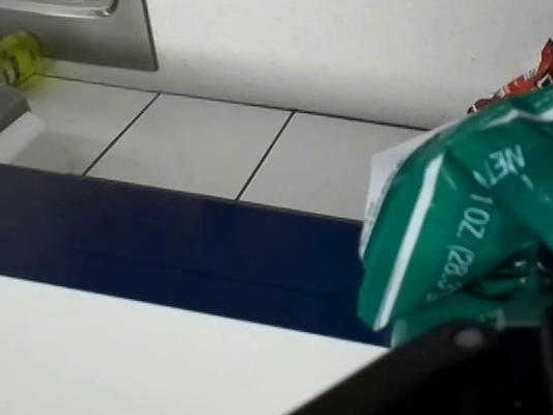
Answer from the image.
From where the picture was taken, the red bag at column 547, row 66 is about 84.4 cm away.
From where the picture was taken, the spot at pixel column 491, row 133 is about 13.5 cm away.
From where the picture was taken, the spot at pixel column 33, row 31 is about 111.8 cm away.
From where the picture was taken, the spot at pixel column 341, row 30 is about 94.9 cm away.
From where the picture was taken, the spot at pixel column 515, row 121 is about 13.4 cm away.
From where the picture was taken, the spot at pixel column 461, row 335 is about 11.6 cm away.
Measured point to point, the red bag at column 547, row 66 and the spot at pixel column 341, row 30 are 25.9 cm apart.
Comparing the spot at pixel column 17, row 43 and the spot at pixel column 378, row 363, the smaller distance from the camera belongs to the spot at pixel column 378, row 363.
